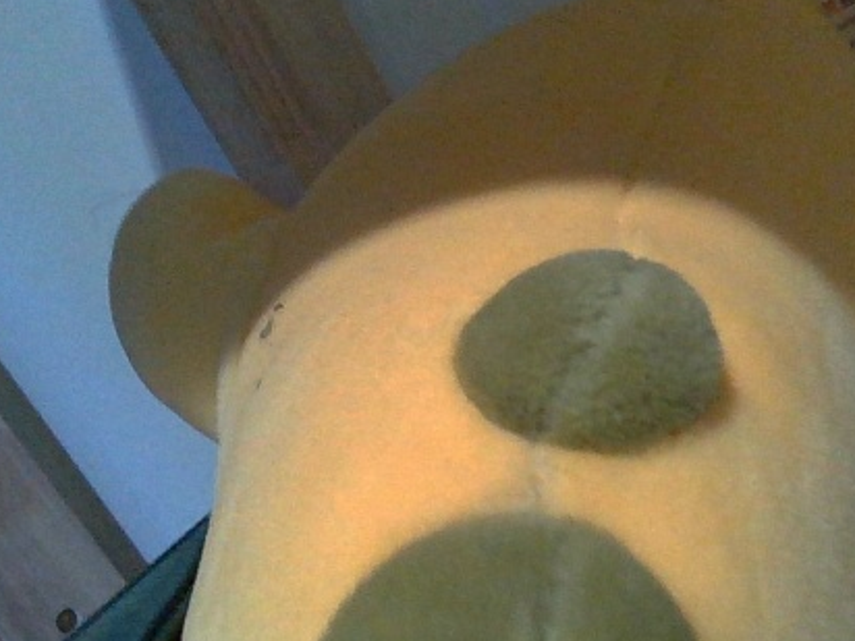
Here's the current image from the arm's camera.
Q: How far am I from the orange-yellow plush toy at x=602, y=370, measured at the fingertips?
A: 0.043 metres
